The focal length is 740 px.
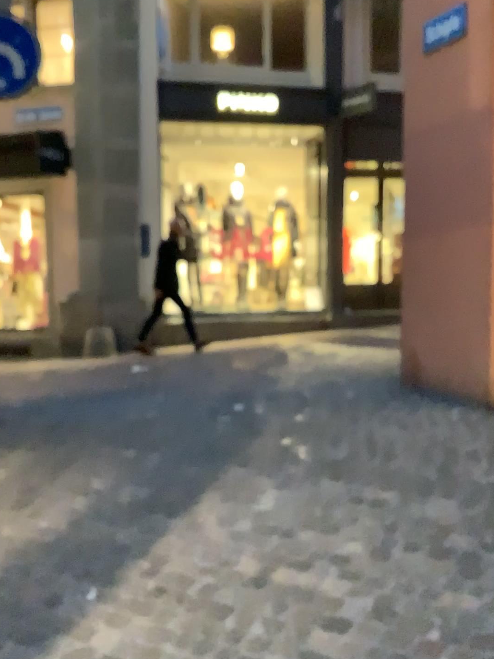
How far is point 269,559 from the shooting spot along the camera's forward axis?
279cm

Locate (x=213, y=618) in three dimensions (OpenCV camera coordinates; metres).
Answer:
(-0.11, 0.94, 2.39)

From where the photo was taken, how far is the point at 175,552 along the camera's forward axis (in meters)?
2.90

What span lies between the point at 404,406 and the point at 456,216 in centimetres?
131

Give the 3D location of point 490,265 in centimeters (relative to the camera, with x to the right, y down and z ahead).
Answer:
(156, -41, 478)

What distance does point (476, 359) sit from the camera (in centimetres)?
484

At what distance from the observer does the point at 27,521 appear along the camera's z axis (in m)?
3.33

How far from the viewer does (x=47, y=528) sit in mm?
3232

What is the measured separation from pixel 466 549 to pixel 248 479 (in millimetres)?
1214

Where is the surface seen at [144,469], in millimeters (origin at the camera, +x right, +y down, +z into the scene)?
(-542, 742, 3920)

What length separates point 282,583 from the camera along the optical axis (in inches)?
102

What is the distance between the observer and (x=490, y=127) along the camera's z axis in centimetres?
470

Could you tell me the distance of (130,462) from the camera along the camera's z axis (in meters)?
4.05

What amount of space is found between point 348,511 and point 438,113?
3.00 meters

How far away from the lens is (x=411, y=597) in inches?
96.0

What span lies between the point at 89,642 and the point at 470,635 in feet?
3.81
